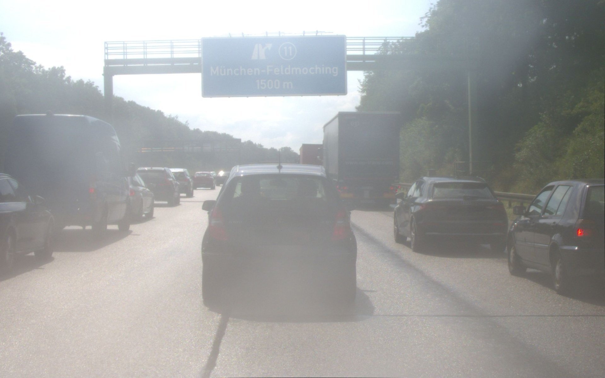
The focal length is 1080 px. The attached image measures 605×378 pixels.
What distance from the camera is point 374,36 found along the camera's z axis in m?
59.4

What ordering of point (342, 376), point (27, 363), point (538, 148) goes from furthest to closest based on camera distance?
point (538, 148), point (27, 363), point (342, 376)

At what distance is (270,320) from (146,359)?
2.65m

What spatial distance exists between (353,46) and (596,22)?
52.5ft

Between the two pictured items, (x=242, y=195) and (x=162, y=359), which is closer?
(x=162, y=359)

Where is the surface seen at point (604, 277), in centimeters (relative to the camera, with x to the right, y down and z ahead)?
(350, 106, 1242)

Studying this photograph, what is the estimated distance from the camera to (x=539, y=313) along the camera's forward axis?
11627mm

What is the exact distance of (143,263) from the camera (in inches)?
687

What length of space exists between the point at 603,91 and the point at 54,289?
131 feet

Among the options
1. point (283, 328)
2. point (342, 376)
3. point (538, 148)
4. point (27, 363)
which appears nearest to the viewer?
point (342, 376)

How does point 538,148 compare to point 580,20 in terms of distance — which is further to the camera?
point 580,20

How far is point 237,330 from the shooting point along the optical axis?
10230mm

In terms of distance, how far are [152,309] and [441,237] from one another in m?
8.92

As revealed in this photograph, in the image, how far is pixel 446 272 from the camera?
16.2m

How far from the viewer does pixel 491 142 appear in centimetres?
7003

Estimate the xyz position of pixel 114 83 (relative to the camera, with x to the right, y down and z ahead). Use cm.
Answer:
(-1028, -557, 5969)

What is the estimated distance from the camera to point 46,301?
40.0 ft

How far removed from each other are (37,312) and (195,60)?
4916 centimetres

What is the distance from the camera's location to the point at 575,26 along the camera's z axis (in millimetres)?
59093

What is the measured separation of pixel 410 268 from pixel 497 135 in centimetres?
5447

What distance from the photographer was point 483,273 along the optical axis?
53.2 ft

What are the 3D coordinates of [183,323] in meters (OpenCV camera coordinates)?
(-1.16, 1.37, 10.73)

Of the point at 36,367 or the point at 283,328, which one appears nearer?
the point at 36,367
